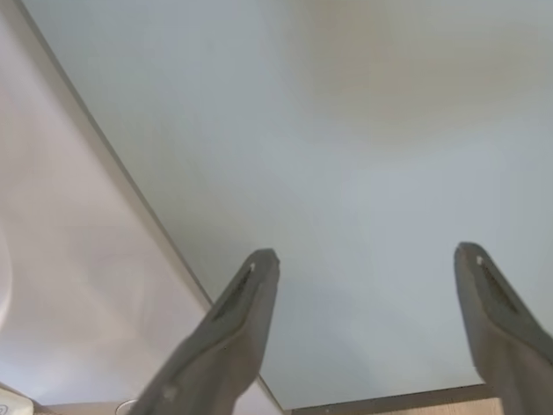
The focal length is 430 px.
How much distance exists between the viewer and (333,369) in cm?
39.6

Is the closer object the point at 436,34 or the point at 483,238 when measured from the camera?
the point at 436,34

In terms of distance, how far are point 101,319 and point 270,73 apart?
9.98 inches

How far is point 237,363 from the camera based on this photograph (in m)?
0.08

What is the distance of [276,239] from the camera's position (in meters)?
0.29

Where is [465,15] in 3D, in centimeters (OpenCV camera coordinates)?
(8.6, -8.9, 18.3)

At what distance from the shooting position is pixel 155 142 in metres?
0.25

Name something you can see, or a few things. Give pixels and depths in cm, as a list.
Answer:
- white front-loading washing machine [36,222]: 30.2 cm

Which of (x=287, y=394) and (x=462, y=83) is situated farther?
(x=287, y=394)

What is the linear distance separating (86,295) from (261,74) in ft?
0.74

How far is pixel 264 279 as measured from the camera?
0.320 feet

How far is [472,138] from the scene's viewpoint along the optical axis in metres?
0.23

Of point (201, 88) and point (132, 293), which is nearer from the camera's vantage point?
point (201, 88)

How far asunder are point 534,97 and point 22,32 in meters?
0.25

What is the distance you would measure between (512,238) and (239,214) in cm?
18.5

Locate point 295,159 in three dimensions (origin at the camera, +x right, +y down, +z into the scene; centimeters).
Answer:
(1.2, -2.7, 24.7)

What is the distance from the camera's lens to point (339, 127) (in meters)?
0.23

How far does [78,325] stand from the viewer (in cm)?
37.6
